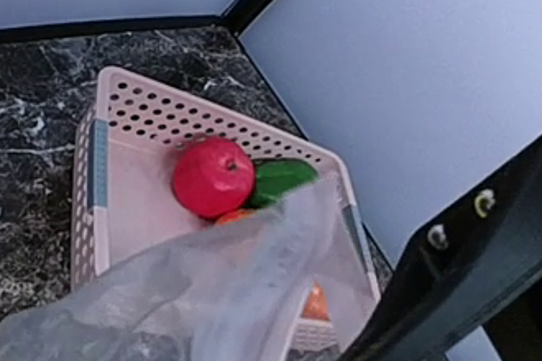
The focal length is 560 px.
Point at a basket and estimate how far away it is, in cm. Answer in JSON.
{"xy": [142, 122], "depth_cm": 52.2}
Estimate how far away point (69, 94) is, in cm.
53.5
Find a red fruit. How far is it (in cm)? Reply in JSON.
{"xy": [214, 176], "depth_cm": 51.4}
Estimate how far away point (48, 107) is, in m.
0.510
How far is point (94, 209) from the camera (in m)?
0.382
